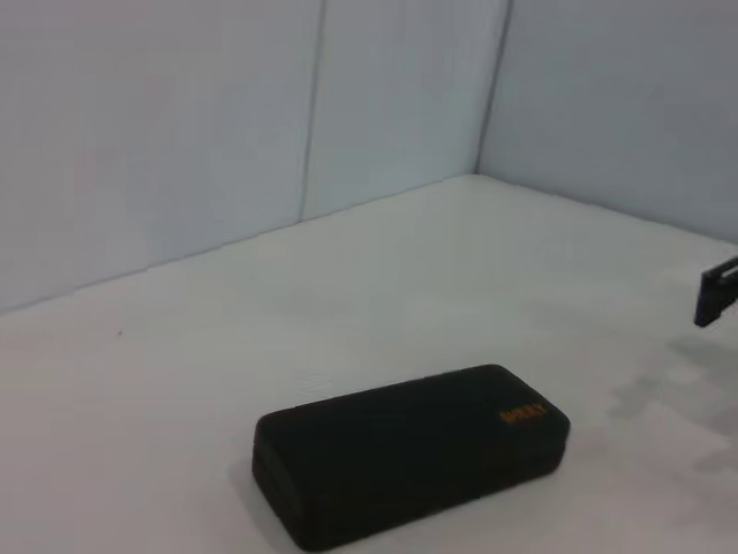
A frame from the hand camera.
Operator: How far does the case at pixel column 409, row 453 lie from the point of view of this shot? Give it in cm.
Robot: 33.9 centimetres
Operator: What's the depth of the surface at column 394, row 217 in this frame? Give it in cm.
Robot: 76.4 centimetres
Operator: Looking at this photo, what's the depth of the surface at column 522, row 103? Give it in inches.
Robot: 36.9 inches
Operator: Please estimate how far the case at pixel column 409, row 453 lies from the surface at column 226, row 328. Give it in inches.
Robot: 7.8 inches
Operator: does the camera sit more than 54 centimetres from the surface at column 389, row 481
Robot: Nope
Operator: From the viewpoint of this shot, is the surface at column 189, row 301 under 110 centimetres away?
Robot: Yep
